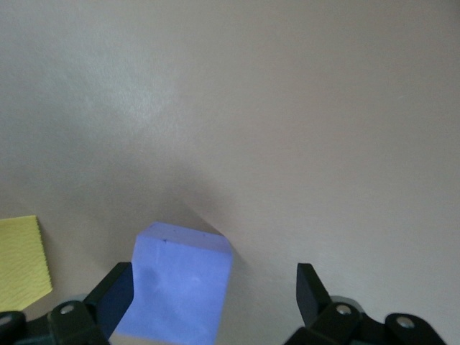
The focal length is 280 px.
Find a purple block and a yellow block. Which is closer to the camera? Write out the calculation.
Purple block: pixel (181, 264), depth ≈ 16.7 cm
Yellow block: pixel (24, 274), depth ≈ 18.8 cm
Depths: 16.7 < 18.8
Closer to the camera: purple block
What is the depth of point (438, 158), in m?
0.25
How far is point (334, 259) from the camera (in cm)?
23.8
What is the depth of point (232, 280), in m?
0.23
